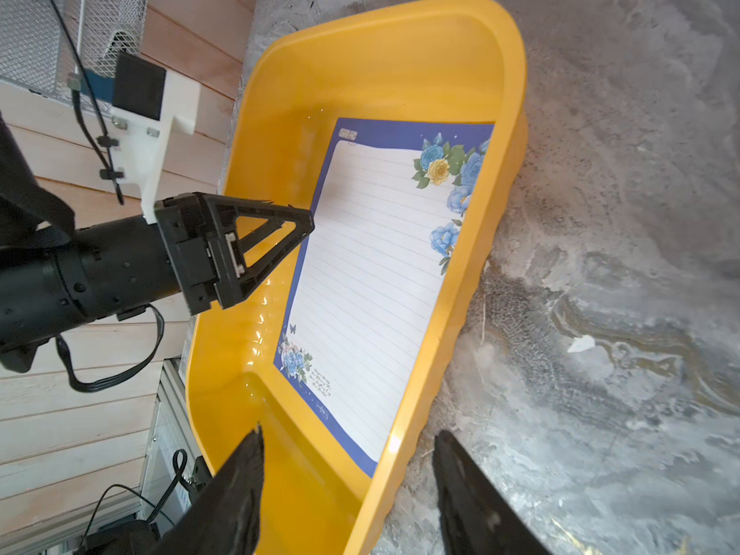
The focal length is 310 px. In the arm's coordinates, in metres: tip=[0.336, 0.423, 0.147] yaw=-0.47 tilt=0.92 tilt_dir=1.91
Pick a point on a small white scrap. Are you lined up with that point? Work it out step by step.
Small white scrap: pixel (585, 342)
Spot straight below the gripper: (497, 384)
Offset right in the image ≈ 0.044 m
Offset up in the image ≈ 0.026 m
Image right, in the arm's axes = (cos(yaw), sin(yaw)) = (cos(-0.47), sin(-0.47)) = (0.892, -0.453)
Image up, in the arm's axes = (-sin(yaw), cos(yaw)) = (0.453, 0.892)
Move = offset right * image right + offset up * image up = 0.044 * (0.892, -0.453) + 0.026 * (0.453, 0.892) = (0.051, 0.003) m
Goal = tip + move = (0.336, 0.423) + (0.051, 0.003) = (0.387, 0.426) m
Distance to move = sqrt(0.051^2 + 0.003^2) = 0.051 m
Lined up (within 0.02 m)? 0.051 >= 0.02, so no
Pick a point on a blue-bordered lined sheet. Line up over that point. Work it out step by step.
Blue-bordered lined sheet: pixel (400, 170)
Spot straight below the gripper: (497, 384)
Offset right in the image ≈ -0.064 m
Offset up in the image ≈ 0.143 m
Image right, in the arm's axes = (cos(yaw), sin(yaw)) = (cos(-0.47), sin(-0.47)) = (0.892, -0.453)
Image up, in the arm's axes = (-sin(yaw), cos(yaw)) = (0.453, 0.892)
Move = offset right * image right + offset up * image up = -0.064 * (0.892, -0.453) + 0.143 * (0.453, 0.892) = (0.008, 0.157) m
Goal = tip + move = (0.336, 0.423) + (0.008, 0.157) = (0.344, 0.580) m
Distance to move = sqrt(0.008^2 + 0.157^2) = 0.157 m
Lined up already (within 0.02 m)? 0.157 >= 0.02, so no
